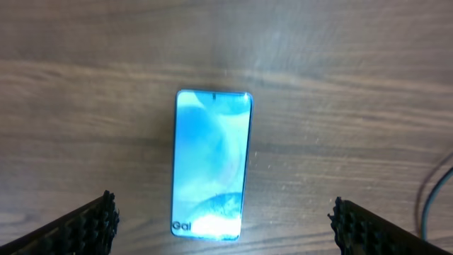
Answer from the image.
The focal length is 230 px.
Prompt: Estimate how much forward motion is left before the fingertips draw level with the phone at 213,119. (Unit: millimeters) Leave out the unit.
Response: 133

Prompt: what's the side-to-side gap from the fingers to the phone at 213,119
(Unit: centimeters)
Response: left 1.3

